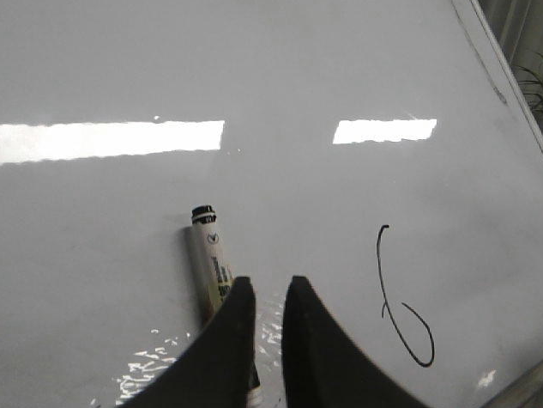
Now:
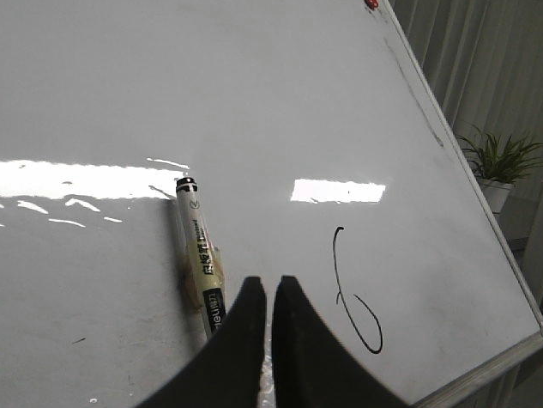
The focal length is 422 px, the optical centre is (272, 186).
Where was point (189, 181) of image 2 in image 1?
[205, 211]
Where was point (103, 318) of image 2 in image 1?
[122, 378]
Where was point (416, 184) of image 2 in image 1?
[473, 155]
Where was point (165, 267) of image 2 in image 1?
[186, 308]
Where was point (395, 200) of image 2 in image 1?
[447, 181]
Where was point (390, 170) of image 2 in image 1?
[442, 144]
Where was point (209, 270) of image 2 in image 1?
hidden
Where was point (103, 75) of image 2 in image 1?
[102, 90]
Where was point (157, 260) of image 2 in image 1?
[177, 302]
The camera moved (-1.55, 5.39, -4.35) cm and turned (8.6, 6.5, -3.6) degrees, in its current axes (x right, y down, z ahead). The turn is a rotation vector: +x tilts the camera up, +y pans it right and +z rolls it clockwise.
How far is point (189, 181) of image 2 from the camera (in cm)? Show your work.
Same point in image 1: (205, 211)
Lens distortion: small
With the camera's turn undone = (205, 211) rotated by (-8.6, -6.5, 3.6) degrees = (149, 271)
Disparity in y = 271 - 181 = 90 px
Pixels from centre = 271 - 186 = 85 px
Depth = (focal length * move down - pixels from centre * move ahead) / disparity = (422 * 5.39 - 85 * (-4.35)) / 90 = (2274.58 - (-369.75)) / 90 = 2644.33 / 90 = 29.4 cm
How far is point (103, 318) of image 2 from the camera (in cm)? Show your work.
Same point in image 1: (122, 378)
Lens distortion: small
With the camera's turn undone = (122, 378) rotated by (-8.6, -6.5, 3.6) degrees = (33, 461)
Disparity in y = 461 - 318 = 143 px
Pixels from centre = 461 - 186 = 275 px
Depth = (focal length * move down - pixels from centre * move ahead) / disparity = (422 * 5.39 - 275 * (-4.35)) / 143 = (2274.58 - (-1196.25)) / 143 = 3470.83 / 143 = 24.3 cm
